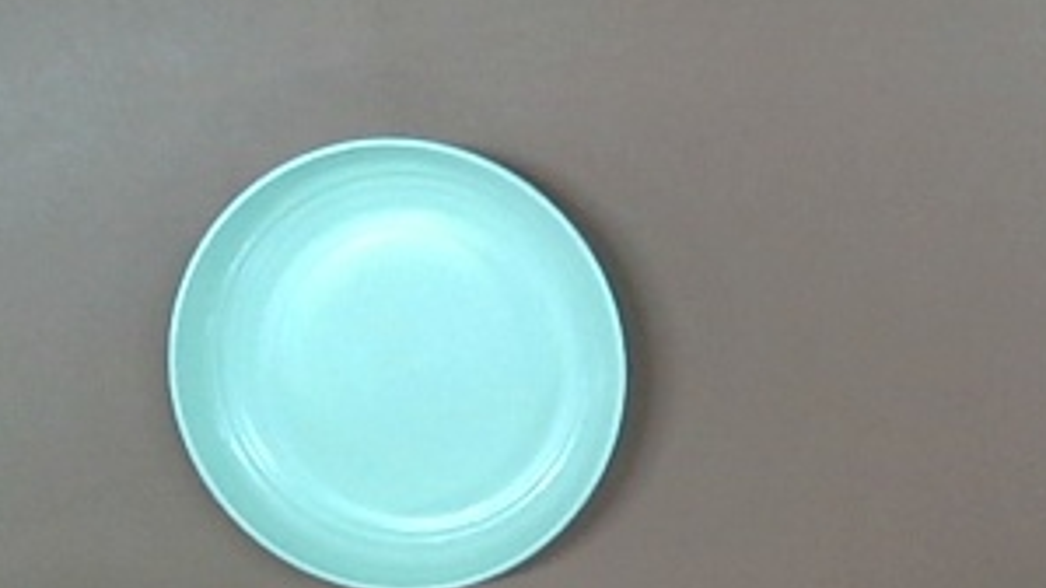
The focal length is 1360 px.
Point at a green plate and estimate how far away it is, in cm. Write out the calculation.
Position in the image: (397, 344)
Edges: (169, 367), (624, 367)
Apparent span = 624 - 169 = 455 px
Real span ≈ 19.8 cm
Distance = focal length * real span / apparent span = 1360 * 19.8 / 455 = 59.2 cm
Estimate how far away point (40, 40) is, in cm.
59.2
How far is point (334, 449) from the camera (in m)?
0.61
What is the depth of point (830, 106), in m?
0.59
